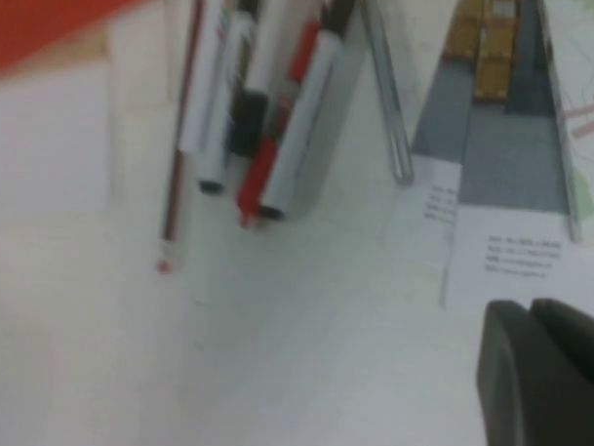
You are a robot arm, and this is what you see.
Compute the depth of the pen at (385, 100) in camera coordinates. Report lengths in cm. 35 cm from the camera.
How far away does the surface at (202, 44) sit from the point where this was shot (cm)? Roughly 38 cm.
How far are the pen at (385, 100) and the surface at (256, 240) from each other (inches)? That's roughly 4 in.
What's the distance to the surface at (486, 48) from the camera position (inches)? That's 13 in.
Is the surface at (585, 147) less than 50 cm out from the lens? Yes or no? yes
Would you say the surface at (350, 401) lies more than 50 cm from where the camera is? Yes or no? no
